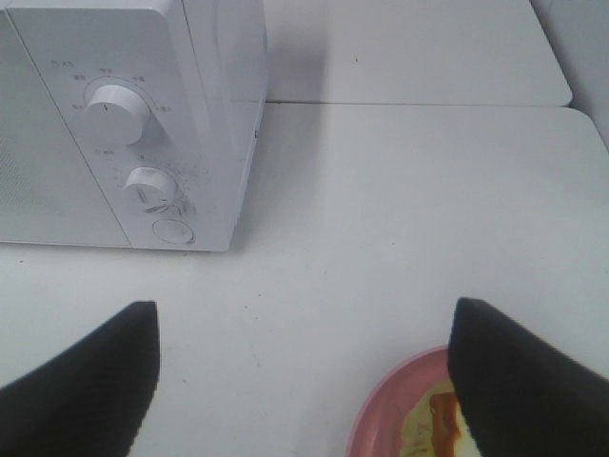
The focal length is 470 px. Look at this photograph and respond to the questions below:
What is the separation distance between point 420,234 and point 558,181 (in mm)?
170

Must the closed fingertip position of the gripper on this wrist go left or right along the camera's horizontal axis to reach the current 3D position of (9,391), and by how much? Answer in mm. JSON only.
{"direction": "left", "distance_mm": 46}

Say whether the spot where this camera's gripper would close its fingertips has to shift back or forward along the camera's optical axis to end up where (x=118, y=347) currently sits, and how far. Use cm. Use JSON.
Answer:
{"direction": "back", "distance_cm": 2.6}

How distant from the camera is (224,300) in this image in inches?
16.74

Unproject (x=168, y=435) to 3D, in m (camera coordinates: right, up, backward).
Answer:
(-0.101, -0.167, -0.355)

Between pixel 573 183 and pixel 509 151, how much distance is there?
72mm

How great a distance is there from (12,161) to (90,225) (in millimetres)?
82

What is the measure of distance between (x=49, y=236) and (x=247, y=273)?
0.612 feet

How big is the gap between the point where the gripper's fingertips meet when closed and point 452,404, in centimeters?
24.2

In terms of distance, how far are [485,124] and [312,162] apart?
8.45 inches

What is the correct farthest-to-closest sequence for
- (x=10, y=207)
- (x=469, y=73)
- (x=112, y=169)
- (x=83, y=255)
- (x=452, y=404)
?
1. (x=469, y=73)
2. (x=83, y=255)
3. (x=10, y=207)
4. (x=112, y=169)
5. (x=452, y=404)

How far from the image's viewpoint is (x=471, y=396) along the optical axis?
0.355 feet

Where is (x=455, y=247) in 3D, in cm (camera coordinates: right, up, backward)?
(14.4, -3.6, -45.6)

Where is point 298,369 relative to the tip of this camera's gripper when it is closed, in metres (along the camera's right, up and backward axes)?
(-0.005, -0.097, -0.263)

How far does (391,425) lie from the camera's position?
340 mm

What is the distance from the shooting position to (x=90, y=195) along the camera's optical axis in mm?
390

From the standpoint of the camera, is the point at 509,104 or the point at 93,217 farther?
the point at 509,104

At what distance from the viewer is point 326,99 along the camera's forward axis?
0.606 meters

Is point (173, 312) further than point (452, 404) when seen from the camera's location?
Yes

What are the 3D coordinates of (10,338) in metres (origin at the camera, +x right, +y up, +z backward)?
(-0.251, -0.110, -0.411)

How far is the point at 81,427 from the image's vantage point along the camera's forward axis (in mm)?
80

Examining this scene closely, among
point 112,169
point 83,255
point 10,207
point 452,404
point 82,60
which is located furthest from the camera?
point 83,255

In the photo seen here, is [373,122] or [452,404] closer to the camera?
[452,404]

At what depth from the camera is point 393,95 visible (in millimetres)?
607

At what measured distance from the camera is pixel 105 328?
3.93 inches

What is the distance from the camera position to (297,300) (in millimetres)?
423
